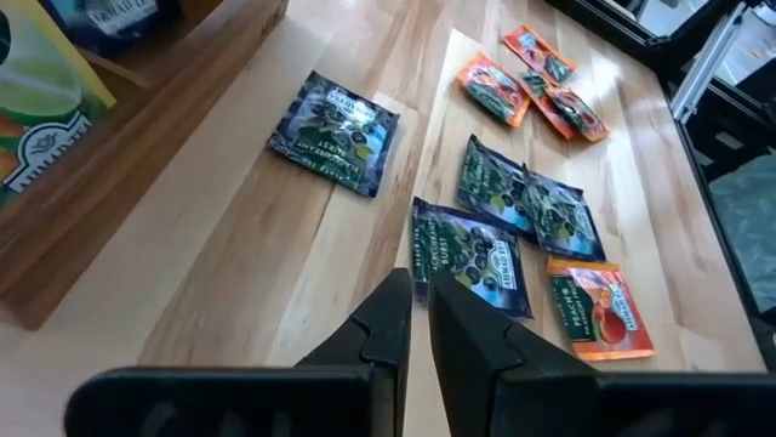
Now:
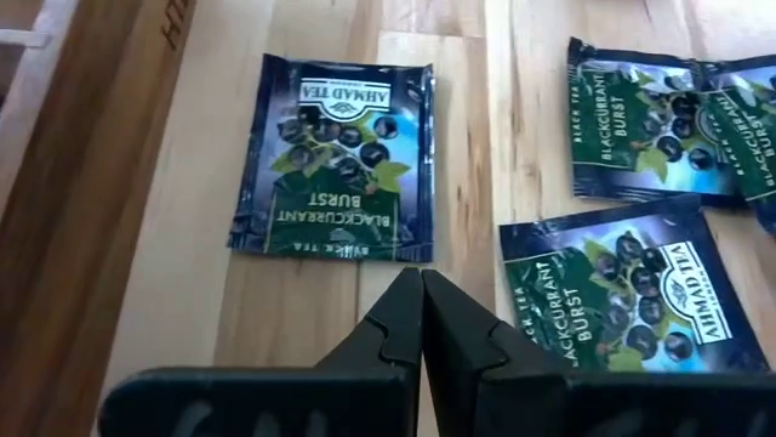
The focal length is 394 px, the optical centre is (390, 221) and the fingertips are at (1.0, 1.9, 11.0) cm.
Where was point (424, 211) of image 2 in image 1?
[377, 173]
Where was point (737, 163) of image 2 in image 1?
[536, 218]
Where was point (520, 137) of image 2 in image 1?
[435, 166]
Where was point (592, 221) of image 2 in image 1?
[462, 216]
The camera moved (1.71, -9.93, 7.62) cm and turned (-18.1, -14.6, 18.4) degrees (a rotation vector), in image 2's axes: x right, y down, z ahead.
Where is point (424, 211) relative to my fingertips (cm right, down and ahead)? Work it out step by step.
Same point in image 1: (377, 173)
Lens distortion: small
With the camera's turn undone = (377, 173) rotated by (18.1, 14.6, -18.4) degrees = (443, 27)
Disparity in y = 27 − 211 = -184 px
Pixels from centre = 27 − 221 = -194 px
Depth = (focal length × move down − pixels from centre × move ahead) / disparity = (394 × (-9.93) − (-194) × 7.62) / (-184) = (-3912.42 − (-1478.28)) / (-184) = -2434.14 / (-184) = 13.2 cm
Right of the camera = (x − centre x) × depth / focal length = (424 − 390) × 13.2 / 394 = 1.1 cm
Down from the camera = (y − centre y) × depth / focal length = (211 − 221) × 13.2 / 394 = -0.3 cm
From the fingertips = (right, down, depth) − fingertips = (1.1, -0.3, 13.2) − (1.0, 1.9, 11.0) = (0.1, -2.2, 2.2) cm
If I closed now, would that point be between the fingertips? no
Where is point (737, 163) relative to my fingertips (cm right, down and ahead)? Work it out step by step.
Same point in image 1: (536, 218)
Lens distortion: small
With the camera's turn undone = (536, 218) rotated by (18.1, 14.6, -18.4) degrees = (649, 3)
Disparity in y = 3 − 163 = -160 px
Pixels from centre = 3 − 221 = -218 px
Depth = (focal length × move down − pixels from centre × move ahead) / disparity = (394 × (-9.93) − (-218) × 7.62) / (-160) = (-3912.42 − (-1661.16)) / (-160) = -2251.26 / (-160) = 14.1 cm
Right of the camera ≈ 12.6 cm
Down from the camera ≈ -2.1 cm
From the fingertips = (right, down, depth) − fingertips = (12.6, -2.1, 14.1) − (1.0, 1.9, 11.0) = (11.6, -4.0, 3.1) cm
If I closed now, would that point be between the fingertips? no
